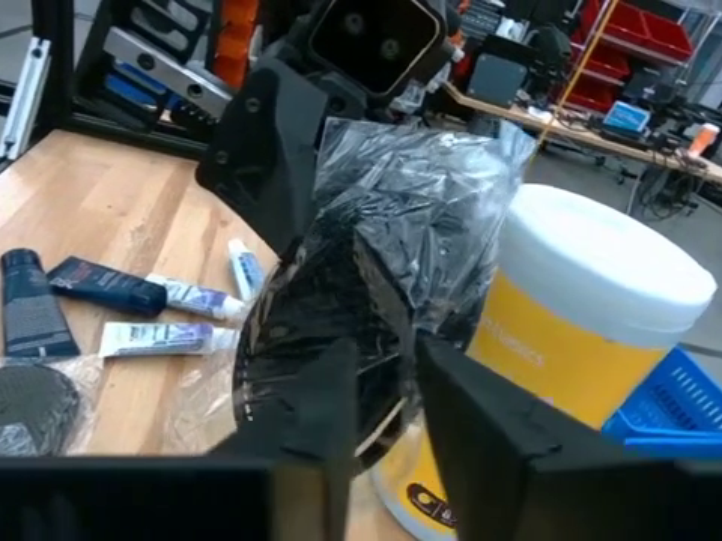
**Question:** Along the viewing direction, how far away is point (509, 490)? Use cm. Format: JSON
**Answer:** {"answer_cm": 6.3}

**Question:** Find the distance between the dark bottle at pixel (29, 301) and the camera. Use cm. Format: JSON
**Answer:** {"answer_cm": 34.3}

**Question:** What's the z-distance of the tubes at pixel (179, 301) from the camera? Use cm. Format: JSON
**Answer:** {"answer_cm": 40.1}

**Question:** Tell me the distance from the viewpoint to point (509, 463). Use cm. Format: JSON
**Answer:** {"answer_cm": 6.3}

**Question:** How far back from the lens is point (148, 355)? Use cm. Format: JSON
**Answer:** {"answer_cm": 36.2}

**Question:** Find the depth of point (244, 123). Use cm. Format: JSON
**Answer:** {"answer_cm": 18.7}

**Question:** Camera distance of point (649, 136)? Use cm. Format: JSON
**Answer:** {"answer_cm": 267.2}

